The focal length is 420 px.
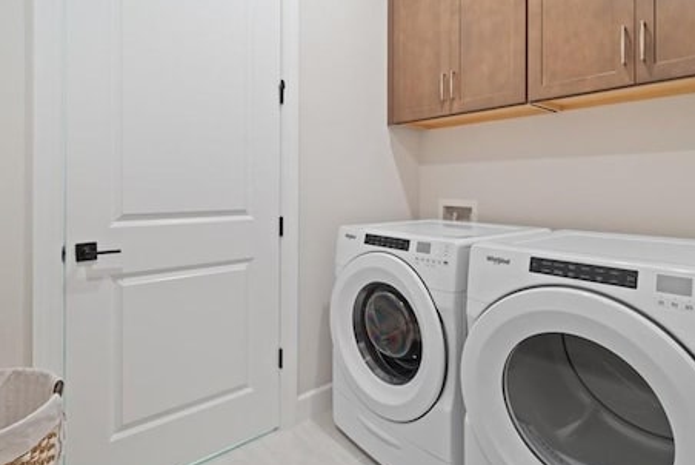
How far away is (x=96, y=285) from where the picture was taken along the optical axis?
141cm

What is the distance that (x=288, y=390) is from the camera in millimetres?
1967

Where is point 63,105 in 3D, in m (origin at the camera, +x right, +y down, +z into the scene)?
(-0.92, -0.41, 1.30)

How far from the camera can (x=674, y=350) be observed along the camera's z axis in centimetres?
92

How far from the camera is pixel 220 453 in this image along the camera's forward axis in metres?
1.77

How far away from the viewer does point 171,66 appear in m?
1.50

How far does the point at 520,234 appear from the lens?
1587mm

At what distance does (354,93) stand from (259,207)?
0.79 m

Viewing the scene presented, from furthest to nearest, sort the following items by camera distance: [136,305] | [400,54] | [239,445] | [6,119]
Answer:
[400,54], [239,445], [136,305], [6,119]

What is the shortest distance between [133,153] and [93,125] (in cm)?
15

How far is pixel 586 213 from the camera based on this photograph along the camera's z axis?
1.83 meters

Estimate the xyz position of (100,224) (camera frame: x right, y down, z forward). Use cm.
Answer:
(-84, -3, 140)

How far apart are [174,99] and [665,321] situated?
5.27 ft

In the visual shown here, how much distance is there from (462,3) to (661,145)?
988 mm

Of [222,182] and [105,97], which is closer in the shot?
[105,97]

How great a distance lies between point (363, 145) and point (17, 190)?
4.81 feet

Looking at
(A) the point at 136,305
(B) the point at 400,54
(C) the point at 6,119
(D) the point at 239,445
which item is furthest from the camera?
(B) the point at 400,54

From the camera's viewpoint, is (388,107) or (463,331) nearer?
(463,331)

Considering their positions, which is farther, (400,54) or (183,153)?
(400,54)

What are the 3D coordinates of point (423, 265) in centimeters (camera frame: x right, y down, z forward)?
(26, 11, 146)

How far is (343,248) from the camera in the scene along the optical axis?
1.79 meters

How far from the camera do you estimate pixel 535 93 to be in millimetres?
1630

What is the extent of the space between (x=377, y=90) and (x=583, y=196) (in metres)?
1.11
